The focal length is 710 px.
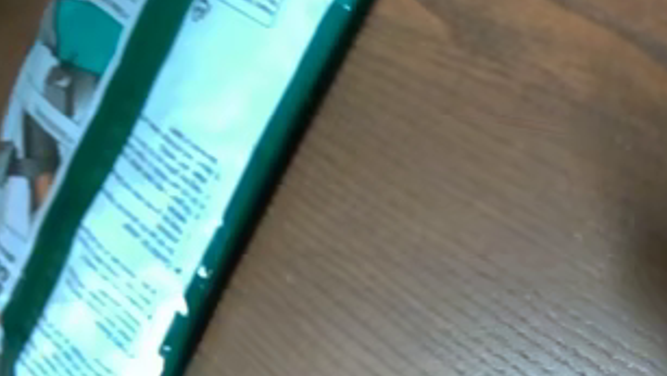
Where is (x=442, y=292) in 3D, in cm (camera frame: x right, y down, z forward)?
(2.9, 2.8, 18.5)

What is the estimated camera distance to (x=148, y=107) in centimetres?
23.9

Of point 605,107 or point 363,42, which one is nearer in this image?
point 605,107

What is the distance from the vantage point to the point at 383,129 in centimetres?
20.5

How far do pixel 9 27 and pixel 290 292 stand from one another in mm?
202

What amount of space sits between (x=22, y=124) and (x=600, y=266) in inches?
8.56

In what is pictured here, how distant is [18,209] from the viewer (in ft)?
0.896

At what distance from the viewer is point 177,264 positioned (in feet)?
0.731

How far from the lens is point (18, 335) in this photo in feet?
0.861

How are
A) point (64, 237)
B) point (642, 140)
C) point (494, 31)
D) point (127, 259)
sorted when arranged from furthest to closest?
point (64, 237)
point (127, 259)
point (494, 31)
point (642, 140)

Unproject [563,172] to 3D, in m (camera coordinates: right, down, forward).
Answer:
(0.057, -0.004, 0.170)

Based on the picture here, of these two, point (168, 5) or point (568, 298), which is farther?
point (168, 5)

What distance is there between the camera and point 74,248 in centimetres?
24.8

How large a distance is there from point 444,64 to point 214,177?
0.251 feet

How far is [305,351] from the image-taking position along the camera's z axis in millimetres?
209

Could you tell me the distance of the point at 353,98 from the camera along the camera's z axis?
0.213 meters

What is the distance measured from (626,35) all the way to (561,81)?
0.062ft

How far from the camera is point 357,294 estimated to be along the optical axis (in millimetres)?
201

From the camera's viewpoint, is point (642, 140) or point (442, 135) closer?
point (642, 140)

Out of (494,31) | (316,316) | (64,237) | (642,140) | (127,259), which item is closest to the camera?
(642,140)

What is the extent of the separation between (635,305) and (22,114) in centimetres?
23.0

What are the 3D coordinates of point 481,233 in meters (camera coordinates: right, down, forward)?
(0.039, 0.012, 0.181)
